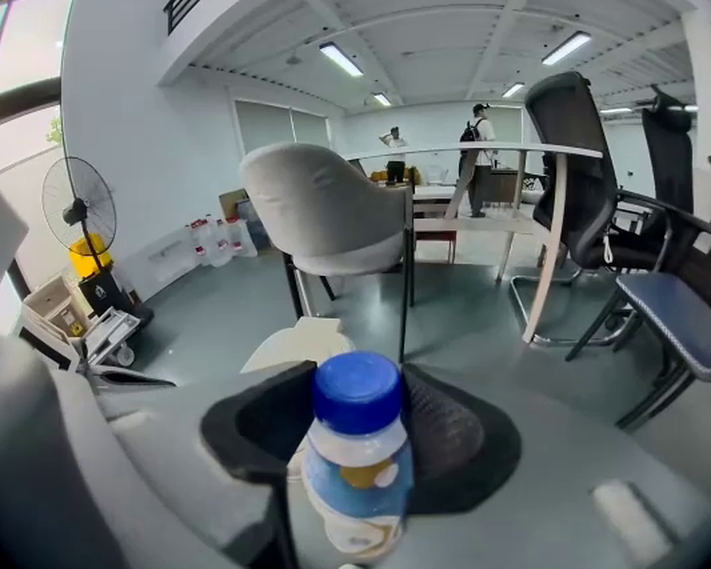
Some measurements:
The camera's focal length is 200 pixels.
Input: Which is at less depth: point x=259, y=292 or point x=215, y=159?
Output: Going with point x=259, y=292.
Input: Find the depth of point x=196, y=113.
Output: 1.77 m.
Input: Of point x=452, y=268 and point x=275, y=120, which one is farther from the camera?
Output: Point x=275, y=120, I'd say.
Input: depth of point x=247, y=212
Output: Close to 2.70 m.
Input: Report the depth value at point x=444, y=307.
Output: Approximately 1.00 m.
